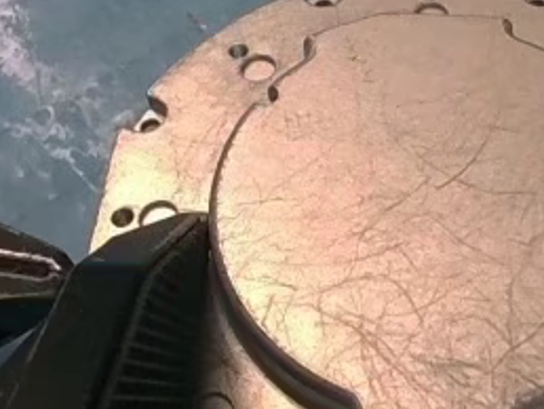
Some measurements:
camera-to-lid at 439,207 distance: 99 millimetres
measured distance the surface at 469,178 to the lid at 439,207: 6 millimetres
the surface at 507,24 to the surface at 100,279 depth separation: 34 millimetres
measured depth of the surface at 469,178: 100 millimetres
